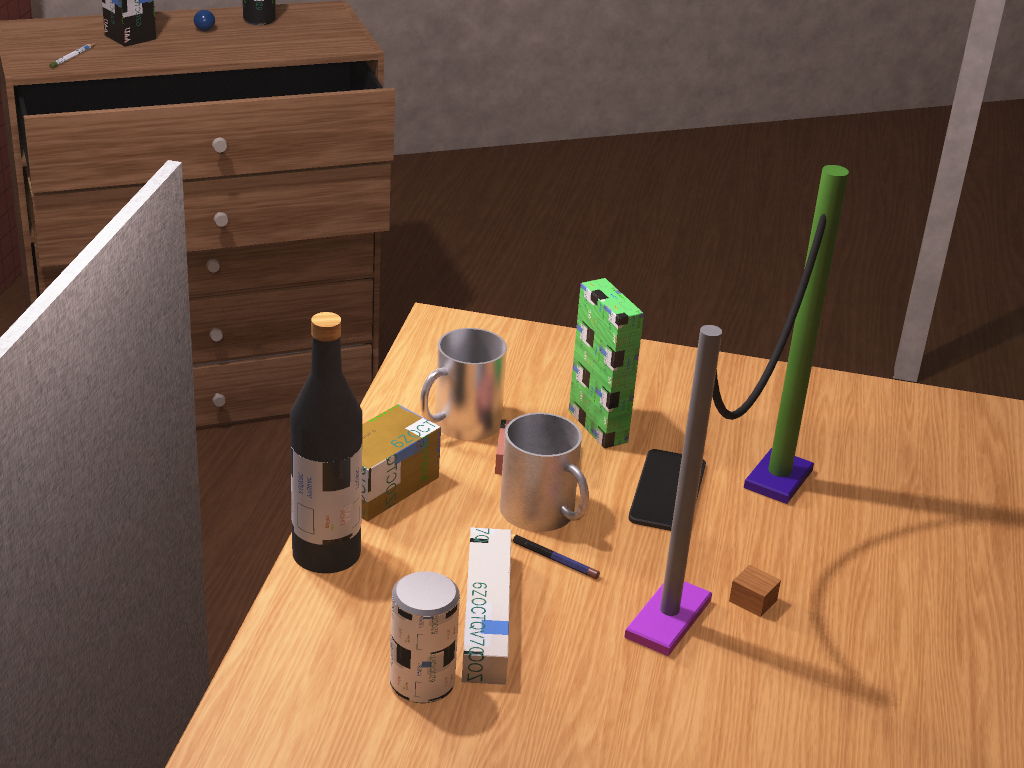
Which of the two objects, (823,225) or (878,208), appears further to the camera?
(878,208)

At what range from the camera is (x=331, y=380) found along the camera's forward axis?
1673 mm

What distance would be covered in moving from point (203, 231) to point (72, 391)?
1.174 metres

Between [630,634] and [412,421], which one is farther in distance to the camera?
[412,421]

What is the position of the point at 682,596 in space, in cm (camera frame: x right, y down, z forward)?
(18.5, 23.0, 176.3)

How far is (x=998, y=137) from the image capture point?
5168 millimetres

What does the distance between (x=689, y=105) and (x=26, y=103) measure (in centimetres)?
239.1

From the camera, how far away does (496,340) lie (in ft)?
6.605

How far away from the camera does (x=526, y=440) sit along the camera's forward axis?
1896 mm

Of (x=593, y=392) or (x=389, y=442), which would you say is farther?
(x=593, y=392)

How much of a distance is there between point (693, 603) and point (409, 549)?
0.323 metres

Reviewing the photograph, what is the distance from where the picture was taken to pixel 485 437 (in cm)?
201.7

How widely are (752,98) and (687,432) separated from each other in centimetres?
365.5

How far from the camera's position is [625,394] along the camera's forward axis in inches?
78.06

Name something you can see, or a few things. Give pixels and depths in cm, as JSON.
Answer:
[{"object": "pencil", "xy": [555, 556], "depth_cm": 181.8}, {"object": "mug", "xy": [542, 478], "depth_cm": 182.6}]

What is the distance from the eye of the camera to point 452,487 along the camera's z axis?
1929 millimetres

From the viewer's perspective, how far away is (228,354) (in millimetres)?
3463

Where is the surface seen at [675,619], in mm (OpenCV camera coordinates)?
(174, 251, 1730)
